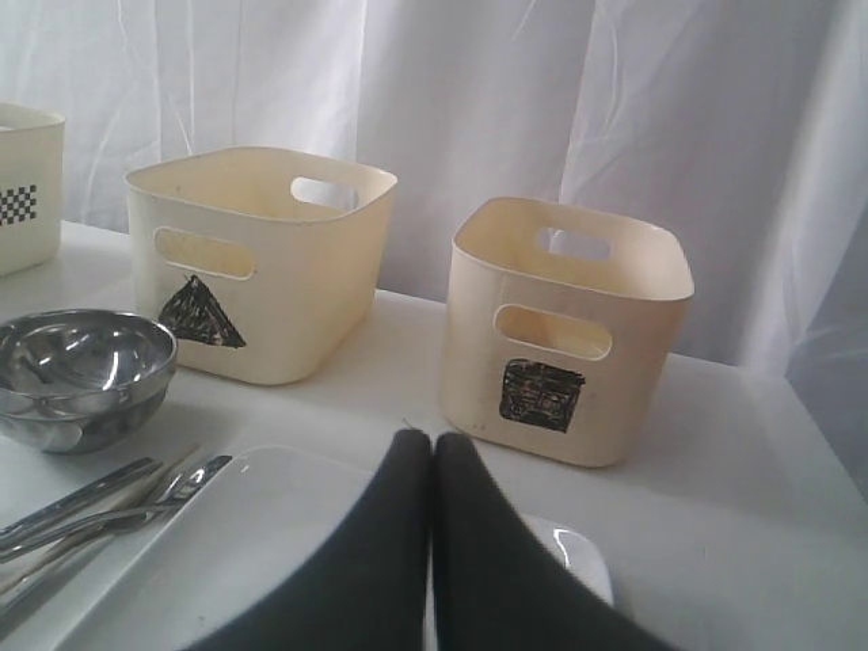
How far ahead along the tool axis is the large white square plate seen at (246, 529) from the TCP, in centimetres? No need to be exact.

about 22 cm

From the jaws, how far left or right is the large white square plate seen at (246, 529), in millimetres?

105 mm to the left

